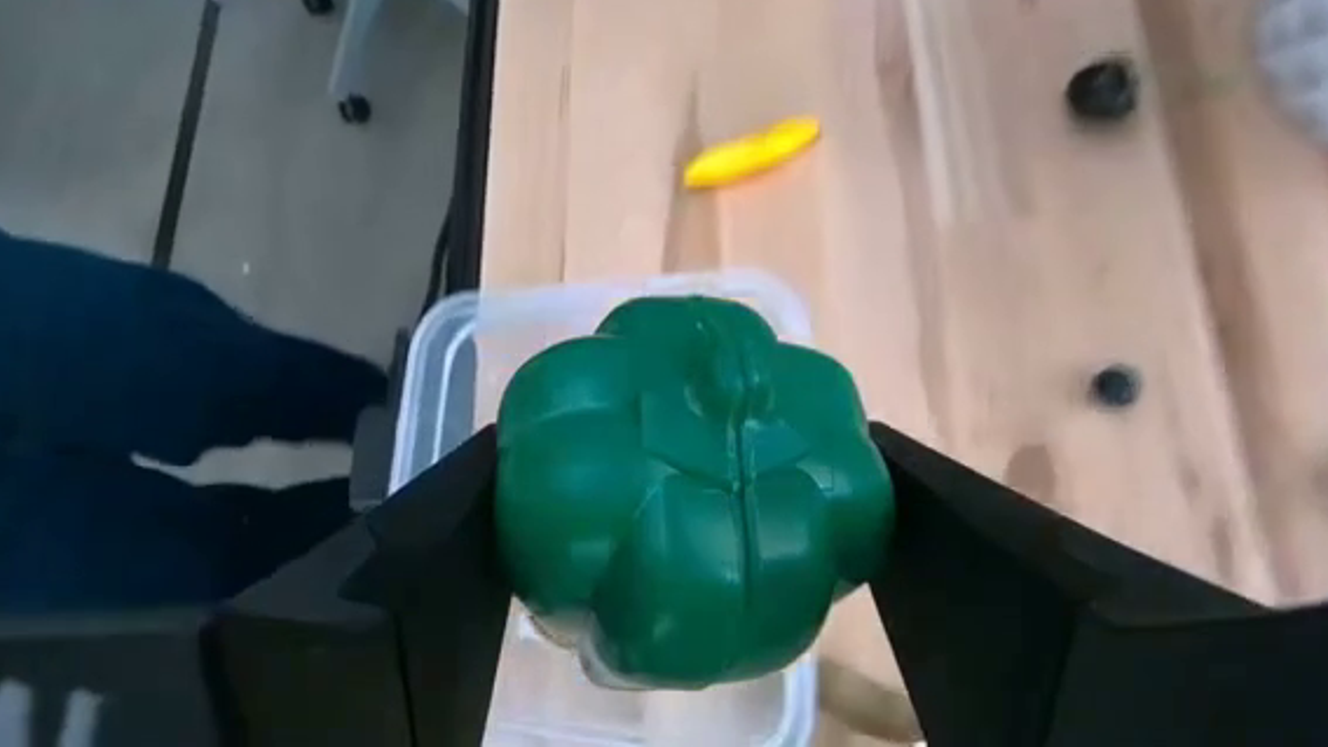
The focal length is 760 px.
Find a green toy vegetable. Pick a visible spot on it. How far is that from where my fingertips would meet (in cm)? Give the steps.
Where the fingertips would meet: at (698, 455), depth ≈ 10.9 cm
Green toy vegetable: at (694, 499), depth ≈ 7.6 cm
Forward = object depth − fingertip depth = 7.6 − 10.9 = -3.3 cm
Right of the fingertips ≈ -0.4 cm
Down from the fingertips ≈ -0.1 cm
Straight-line distance = √(forward² + right² + down²) = √((-3.3)² + (-0.4)² + (-0.1)²) = 3.3 cm
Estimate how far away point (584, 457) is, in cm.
7.9
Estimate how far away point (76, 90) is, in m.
2.303
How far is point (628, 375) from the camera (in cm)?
8.5
